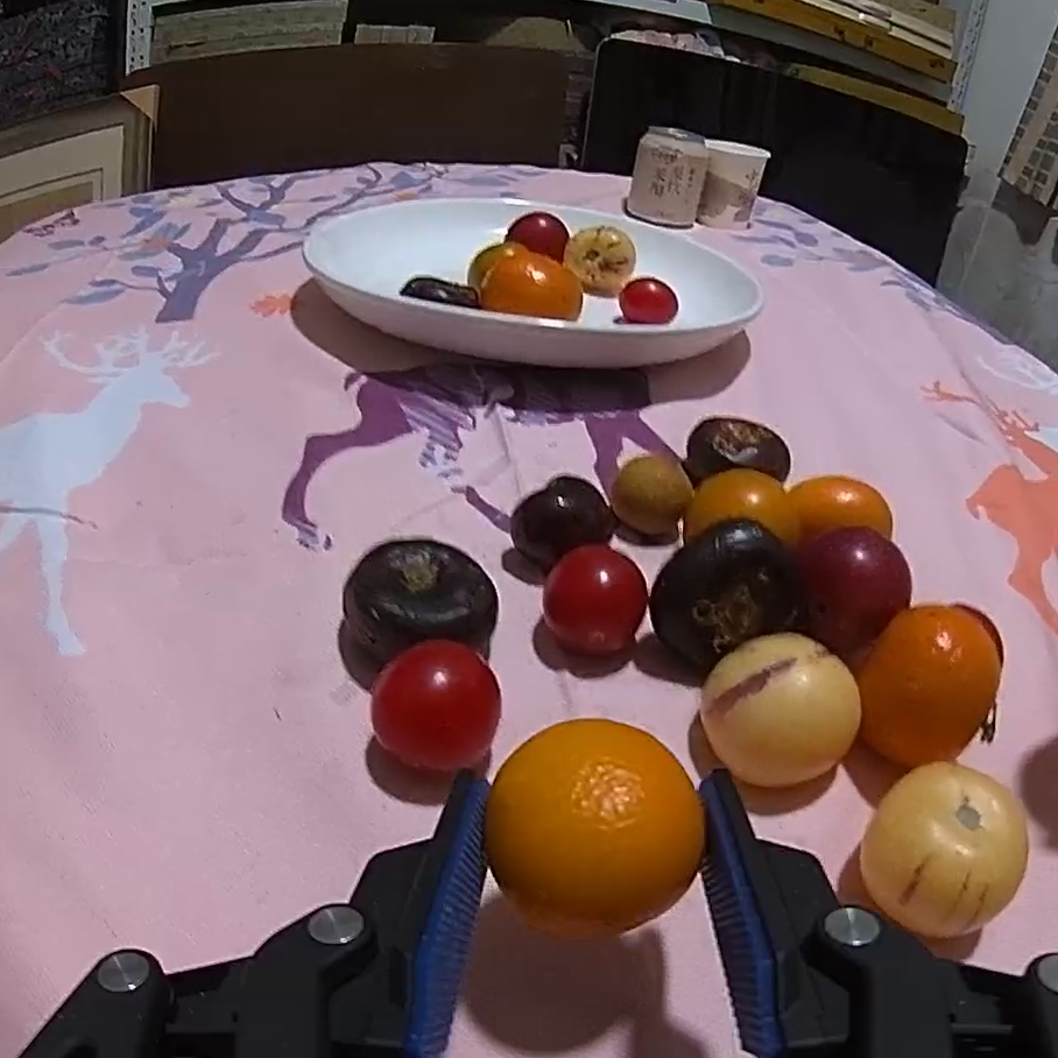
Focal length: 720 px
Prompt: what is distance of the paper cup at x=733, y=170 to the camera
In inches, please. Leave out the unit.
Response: 22.3

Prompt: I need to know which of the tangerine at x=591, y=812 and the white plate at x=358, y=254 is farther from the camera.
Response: white plate

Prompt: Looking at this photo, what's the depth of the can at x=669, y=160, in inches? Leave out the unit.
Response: 21.1

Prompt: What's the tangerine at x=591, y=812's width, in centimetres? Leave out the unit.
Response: 3.4

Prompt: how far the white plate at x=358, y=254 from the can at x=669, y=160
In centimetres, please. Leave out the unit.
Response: 32.9

